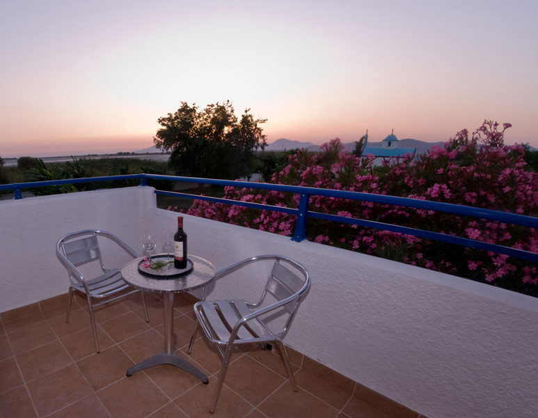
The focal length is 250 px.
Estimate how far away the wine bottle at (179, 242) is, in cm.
150.0
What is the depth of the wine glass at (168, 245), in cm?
170.4
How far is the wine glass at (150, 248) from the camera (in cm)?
165.3
